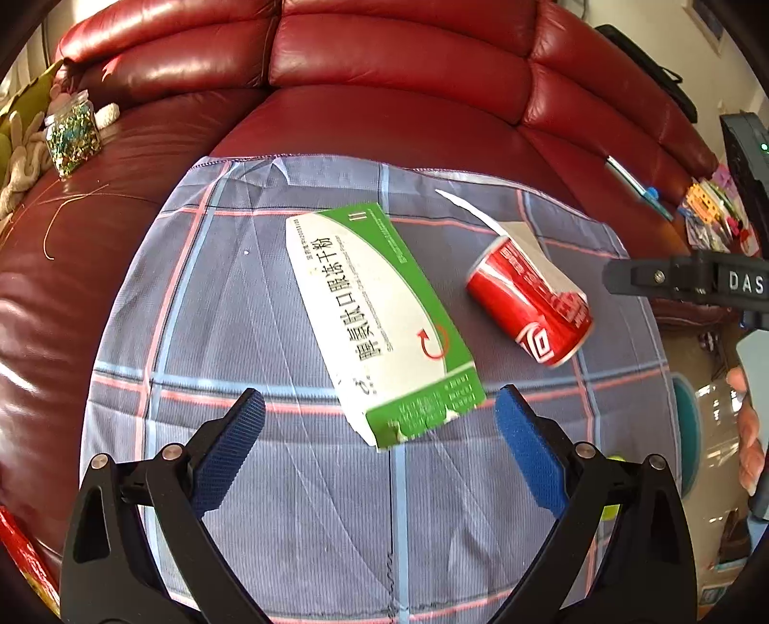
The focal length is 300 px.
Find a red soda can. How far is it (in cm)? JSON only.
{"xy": [529, 307], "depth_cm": 18.0}
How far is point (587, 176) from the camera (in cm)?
56.8
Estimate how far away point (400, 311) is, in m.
0.173
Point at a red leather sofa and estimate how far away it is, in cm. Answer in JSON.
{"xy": [385, 96], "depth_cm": 54.0}
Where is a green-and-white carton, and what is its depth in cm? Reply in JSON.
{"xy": [379, 317], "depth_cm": 17.0}
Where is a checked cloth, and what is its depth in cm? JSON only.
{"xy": [240, 336], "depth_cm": 18.2}
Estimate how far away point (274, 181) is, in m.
0.256
